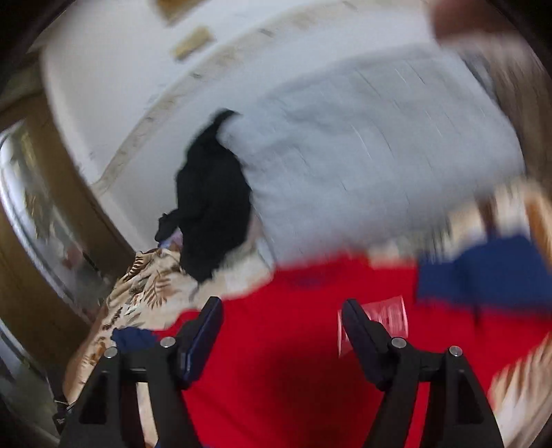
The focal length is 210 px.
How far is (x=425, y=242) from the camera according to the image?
0.833ft

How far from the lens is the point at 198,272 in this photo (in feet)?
1.637

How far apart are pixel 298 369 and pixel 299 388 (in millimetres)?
26

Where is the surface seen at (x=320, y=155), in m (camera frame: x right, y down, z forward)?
(0.062, -0.133, 0.301)

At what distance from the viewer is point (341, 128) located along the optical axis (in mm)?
289

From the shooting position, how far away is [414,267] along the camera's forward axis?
0.246 metres

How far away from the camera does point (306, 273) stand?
318mm

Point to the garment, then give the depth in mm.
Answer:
(286, 345), 257 mm

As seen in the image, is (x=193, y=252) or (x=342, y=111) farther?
(x=193, y=252)

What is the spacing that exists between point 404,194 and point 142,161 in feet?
3.558

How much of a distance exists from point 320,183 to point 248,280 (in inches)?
9.02

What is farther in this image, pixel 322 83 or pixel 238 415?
pixel 322 83

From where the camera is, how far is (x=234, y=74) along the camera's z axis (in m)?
0.544

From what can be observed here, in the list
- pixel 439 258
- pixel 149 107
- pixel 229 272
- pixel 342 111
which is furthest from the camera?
pixel 149 107

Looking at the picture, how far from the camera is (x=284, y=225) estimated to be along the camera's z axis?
0.314m

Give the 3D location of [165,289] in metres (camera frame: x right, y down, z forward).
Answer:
(-0.334, 0.137, 0.547)

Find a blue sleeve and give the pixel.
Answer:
[483,272]

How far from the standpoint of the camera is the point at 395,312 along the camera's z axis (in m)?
0.215

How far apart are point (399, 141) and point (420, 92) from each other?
12.3 cm
